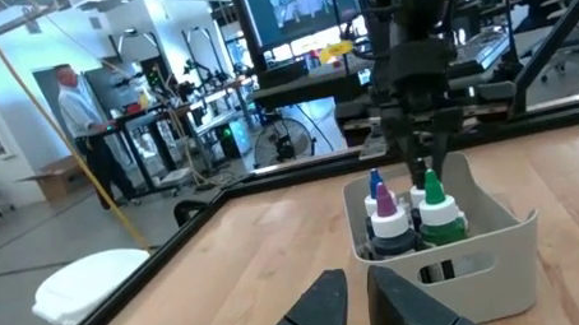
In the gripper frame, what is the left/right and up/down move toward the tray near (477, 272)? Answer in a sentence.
Go 10.6 centimetres right and 9.0 centimetres down.
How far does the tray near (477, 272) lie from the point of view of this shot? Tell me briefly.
Maybe 29.6 centimetres.
